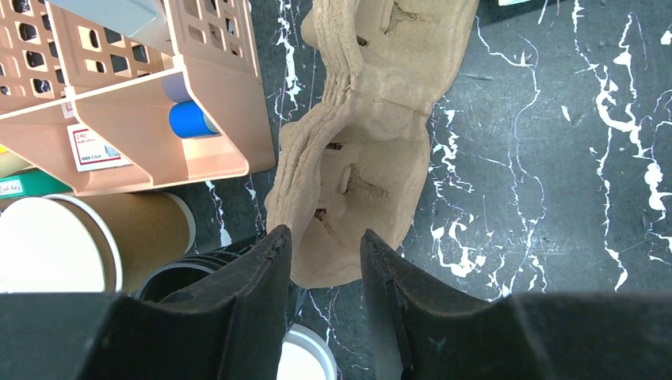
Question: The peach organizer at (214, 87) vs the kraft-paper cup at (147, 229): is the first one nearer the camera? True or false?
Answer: true

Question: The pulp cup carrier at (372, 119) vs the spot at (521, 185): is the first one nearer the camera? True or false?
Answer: true

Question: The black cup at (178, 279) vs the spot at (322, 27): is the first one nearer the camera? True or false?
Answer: false

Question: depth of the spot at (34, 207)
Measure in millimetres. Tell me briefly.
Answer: From the lens, the spot at (34, 207) is about 203 millimetres away.

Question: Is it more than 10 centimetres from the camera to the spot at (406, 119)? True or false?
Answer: true

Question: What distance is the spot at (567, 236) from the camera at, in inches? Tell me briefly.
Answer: The depth of the spot at (567, 236) is 8.6 inches.

